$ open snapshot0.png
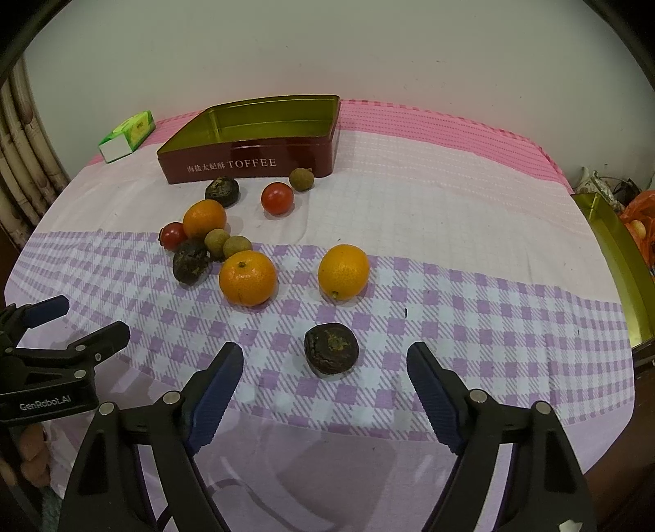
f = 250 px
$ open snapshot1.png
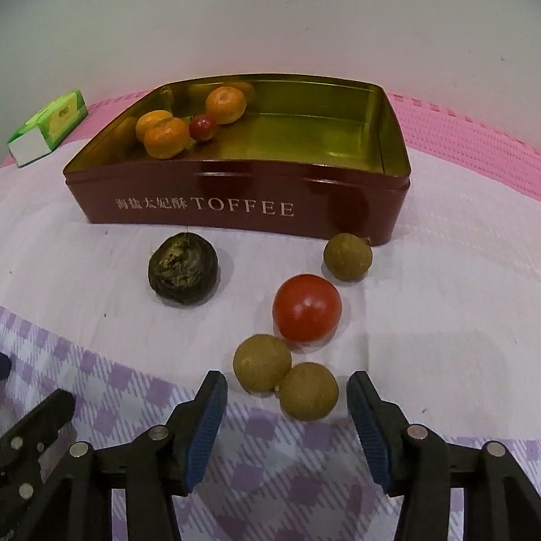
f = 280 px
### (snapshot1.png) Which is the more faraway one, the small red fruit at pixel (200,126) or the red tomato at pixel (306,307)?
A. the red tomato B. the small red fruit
B.

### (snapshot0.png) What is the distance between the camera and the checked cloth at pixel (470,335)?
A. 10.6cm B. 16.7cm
B.

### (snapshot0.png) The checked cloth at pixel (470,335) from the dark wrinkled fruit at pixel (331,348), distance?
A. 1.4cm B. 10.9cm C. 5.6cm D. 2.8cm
B.

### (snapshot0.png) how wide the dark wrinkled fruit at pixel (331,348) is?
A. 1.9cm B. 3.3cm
B.

